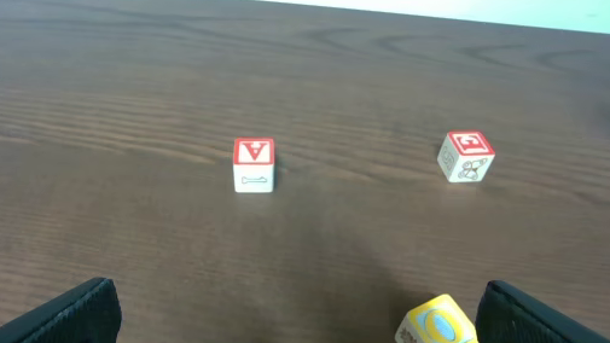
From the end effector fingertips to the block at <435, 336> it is 141 mm.
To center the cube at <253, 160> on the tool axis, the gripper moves 31 mm to the left and 54 mm down.
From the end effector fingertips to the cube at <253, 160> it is 200 mm.
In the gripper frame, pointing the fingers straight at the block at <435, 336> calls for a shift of 73 mm to the right and 98 mm down.
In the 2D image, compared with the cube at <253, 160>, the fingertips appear lower.
